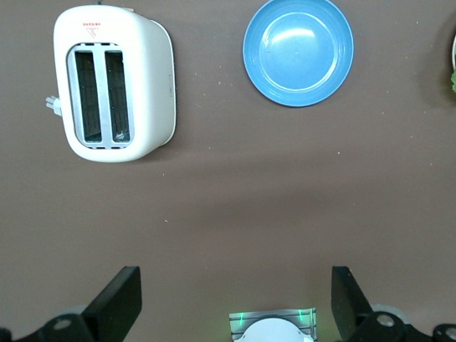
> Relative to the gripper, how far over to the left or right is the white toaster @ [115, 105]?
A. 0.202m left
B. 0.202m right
A
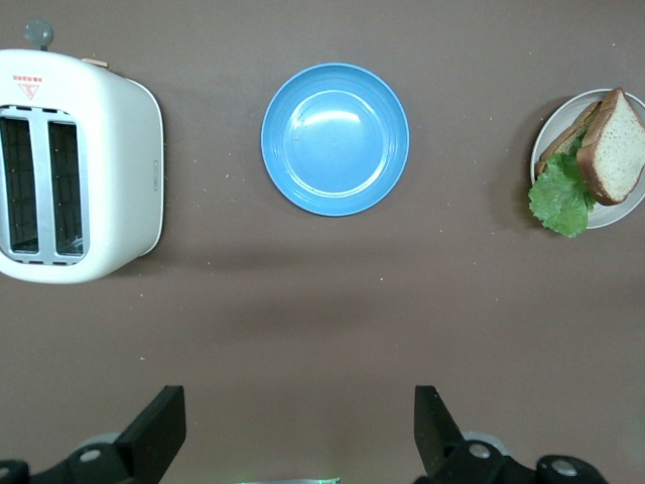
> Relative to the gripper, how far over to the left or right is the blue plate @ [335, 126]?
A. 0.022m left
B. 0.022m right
B
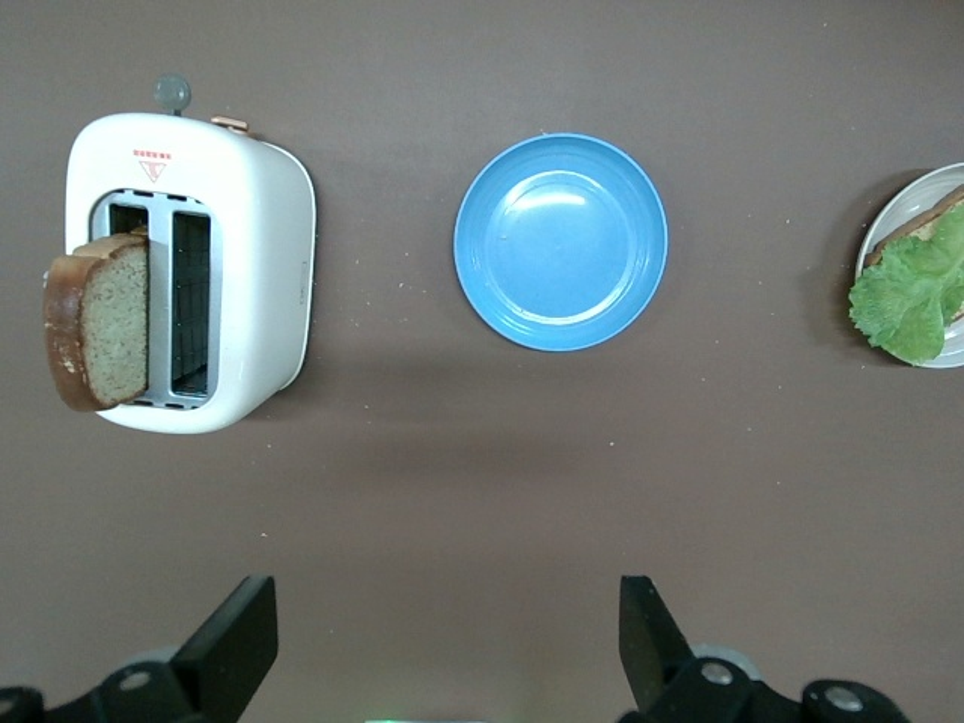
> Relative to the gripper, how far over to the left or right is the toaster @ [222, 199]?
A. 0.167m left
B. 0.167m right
A
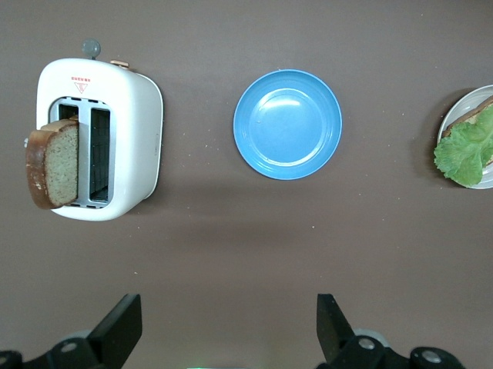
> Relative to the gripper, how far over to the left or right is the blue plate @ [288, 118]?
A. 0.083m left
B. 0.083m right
B
